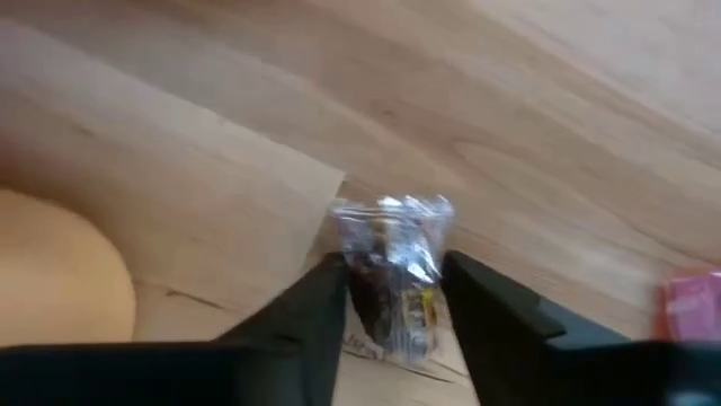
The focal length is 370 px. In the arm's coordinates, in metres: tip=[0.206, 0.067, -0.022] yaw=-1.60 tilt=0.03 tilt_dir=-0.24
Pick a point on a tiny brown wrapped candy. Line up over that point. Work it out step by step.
Tiny brown wrapped candy: at (392, 271)
Where the gripper would land: (403, 265)
Error right in the image ≈ -0.004 m
Error up in the image ≈ 0.006 m
Image right, in the arm's axes = (cos(yaw), sin(yaw)) = (cos(-1.60), sin(-1.60)) = (-0.029, -1.000)
Image up, in the arm's axes = (-sin(yaw), cos(yaw)) = (1.000, -0.029)
Move = error right · image right + error up · image up = -0.004 · (-0.029, -1.000) + 0.006 · (1.000, -0.029) = (0.006, 0.004) m
New position = tip + move = (0.206, 0.067) + (0.006, 0.004) = (0.212, 0.071) m
Distance to move = √(0.006² + 0.004²) = 0.007 m
Lined up to begin with (within 0.02 m)? 0.007 < 0.02, so yes
